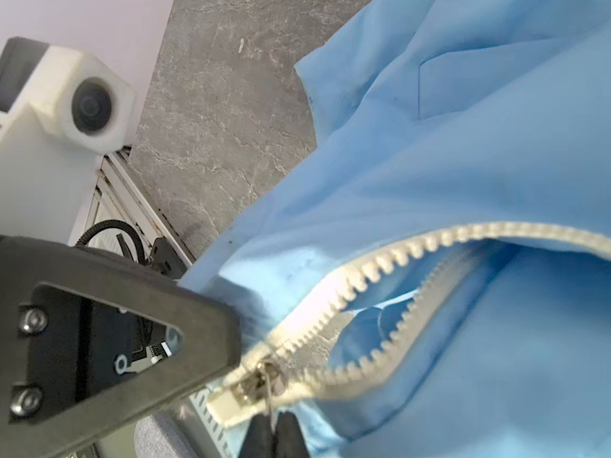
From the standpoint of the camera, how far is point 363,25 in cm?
27.5

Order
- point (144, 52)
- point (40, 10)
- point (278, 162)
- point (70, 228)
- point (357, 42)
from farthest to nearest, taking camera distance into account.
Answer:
1. point (144, 52)
2. point (40, 10)
3. point (278, 162)
4. point (357, 42)
5. point (70, 228)

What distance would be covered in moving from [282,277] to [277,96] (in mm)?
296

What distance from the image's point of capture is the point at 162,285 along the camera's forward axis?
0.314 ft

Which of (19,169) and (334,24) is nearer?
(19,169)

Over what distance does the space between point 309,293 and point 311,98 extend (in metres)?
0.23

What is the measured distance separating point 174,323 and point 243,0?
392 mm

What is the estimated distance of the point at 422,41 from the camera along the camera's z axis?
22.3cm

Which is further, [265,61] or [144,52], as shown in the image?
[144,52]

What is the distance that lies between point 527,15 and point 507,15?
10 millimetres

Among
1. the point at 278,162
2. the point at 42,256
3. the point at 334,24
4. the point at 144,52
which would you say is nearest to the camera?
the point at 42,256

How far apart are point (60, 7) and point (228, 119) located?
26.1cm

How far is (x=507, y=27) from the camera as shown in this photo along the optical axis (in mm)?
214

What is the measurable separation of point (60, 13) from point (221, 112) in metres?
0.25

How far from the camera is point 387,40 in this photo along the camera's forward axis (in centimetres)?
26.6

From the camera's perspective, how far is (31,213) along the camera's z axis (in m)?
0.12

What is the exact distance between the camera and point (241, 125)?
39.7 cm

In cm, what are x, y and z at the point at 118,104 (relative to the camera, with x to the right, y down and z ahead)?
(-6.8, -4.2, 12.9)

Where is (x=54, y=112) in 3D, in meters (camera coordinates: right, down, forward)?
(-0.081, -0.035, 0.113)

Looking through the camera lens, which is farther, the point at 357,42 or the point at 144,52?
the point at 144,52

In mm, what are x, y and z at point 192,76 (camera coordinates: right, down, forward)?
(-142, -177, 449)

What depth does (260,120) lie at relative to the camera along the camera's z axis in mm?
377

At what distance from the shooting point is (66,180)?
12.8cm
